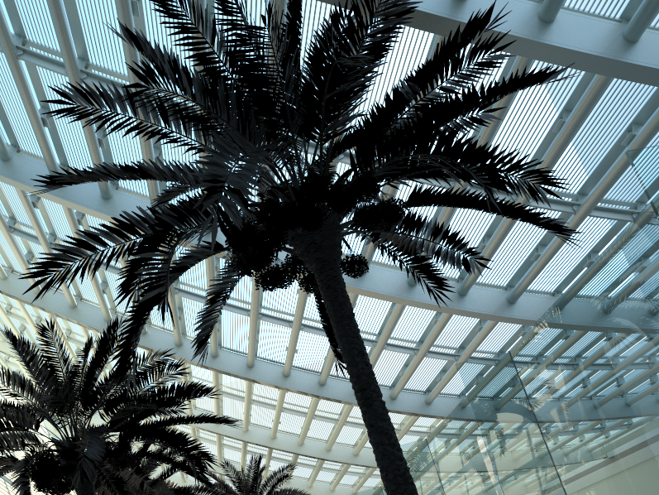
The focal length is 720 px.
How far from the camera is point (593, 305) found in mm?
4855

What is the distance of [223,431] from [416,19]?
59.9 ft

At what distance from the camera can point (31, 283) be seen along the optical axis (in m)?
18.3

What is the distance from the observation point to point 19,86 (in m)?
11.5

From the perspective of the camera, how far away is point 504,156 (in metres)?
7.38

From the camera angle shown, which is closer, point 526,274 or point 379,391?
point 379,391

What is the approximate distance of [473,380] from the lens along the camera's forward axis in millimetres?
5942

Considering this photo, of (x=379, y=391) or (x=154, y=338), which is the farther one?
(x=154, y=338)

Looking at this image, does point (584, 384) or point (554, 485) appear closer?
point (584, 384)

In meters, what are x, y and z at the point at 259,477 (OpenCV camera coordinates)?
(-2.35, 7.57, 23.13)

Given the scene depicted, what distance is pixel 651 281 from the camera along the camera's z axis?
426 cm

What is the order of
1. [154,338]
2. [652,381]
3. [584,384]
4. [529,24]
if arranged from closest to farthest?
1. [652,381]
2. [584,384]
3. [529,24]
4. [154,338]

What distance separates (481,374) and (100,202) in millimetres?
9317

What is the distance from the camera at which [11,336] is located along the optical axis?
1064cm

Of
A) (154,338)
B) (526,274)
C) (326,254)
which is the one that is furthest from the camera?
(154,338)

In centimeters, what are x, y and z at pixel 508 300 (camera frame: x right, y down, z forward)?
(333, 97, 1342)

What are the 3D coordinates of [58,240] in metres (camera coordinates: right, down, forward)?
(-6.07, -0.12, 16.55)

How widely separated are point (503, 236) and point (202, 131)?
21.0ft

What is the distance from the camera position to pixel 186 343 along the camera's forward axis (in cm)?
1861

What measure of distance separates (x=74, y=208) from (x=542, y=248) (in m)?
8.32

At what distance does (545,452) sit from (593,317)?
1.45 meters

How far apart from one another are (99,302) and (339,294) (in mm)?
12386

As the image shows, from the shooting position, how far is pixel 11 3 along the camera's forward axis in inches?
419
